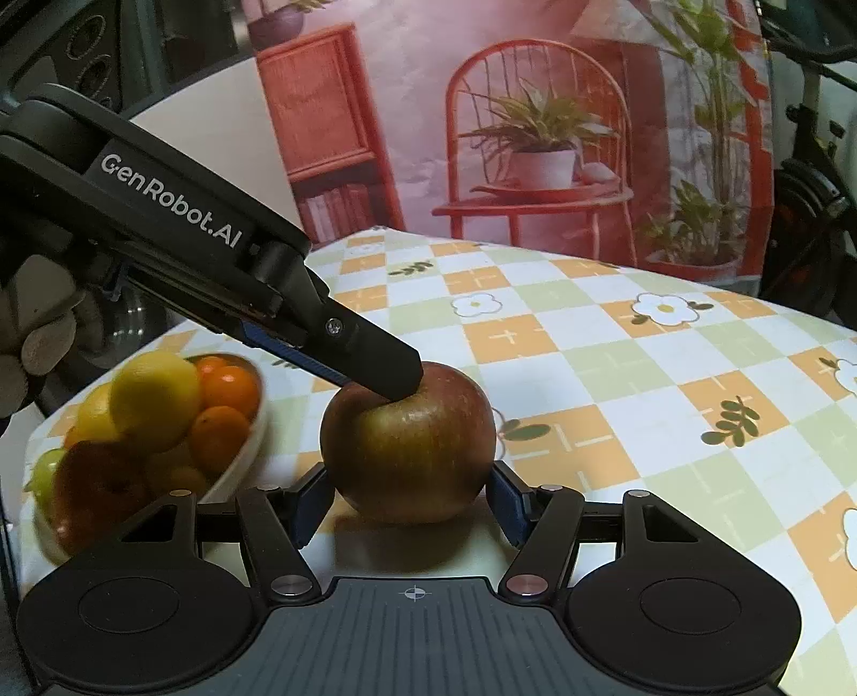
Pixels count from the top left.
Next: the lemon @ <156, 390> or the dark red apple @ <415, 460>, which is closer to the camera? The dark red apple
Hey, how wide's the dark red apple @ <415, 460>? About 5.5 cm
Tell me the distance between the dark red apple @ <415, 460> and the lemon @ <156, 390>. About 15.3 cm
